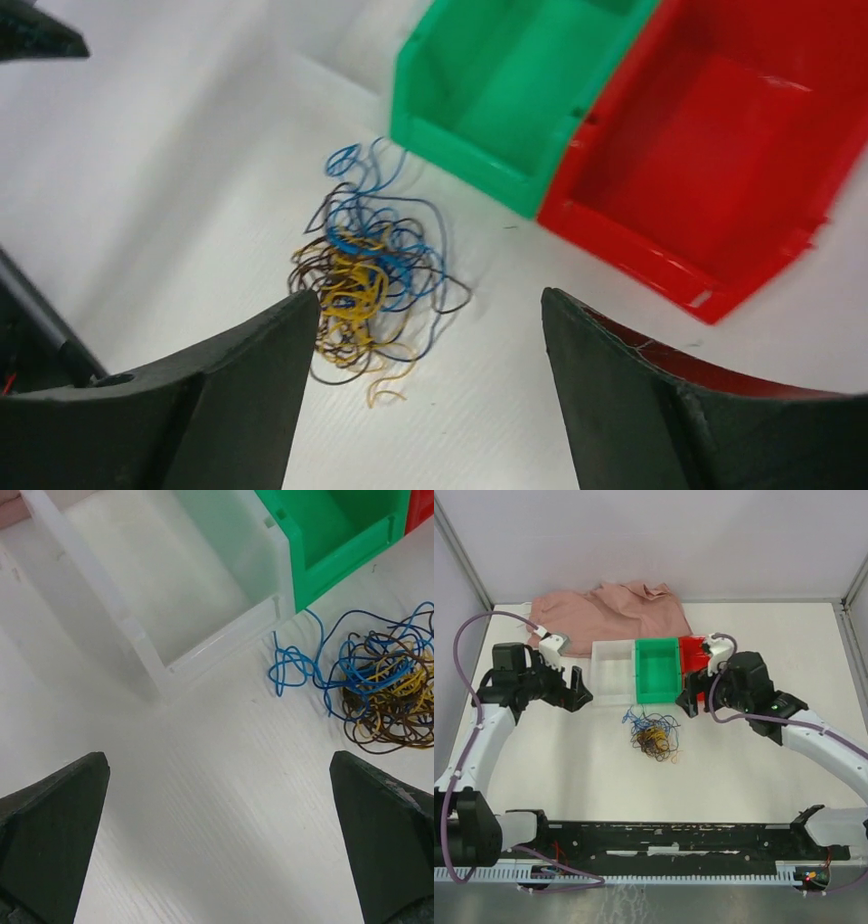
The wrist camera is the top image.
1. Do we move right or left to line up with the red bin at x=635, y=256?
right
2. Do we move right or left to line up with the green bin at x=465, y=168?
right
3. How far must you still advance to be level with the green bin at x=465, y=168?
0.149 metres
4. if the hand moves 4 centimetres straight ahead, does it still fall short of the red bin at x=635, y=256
yes
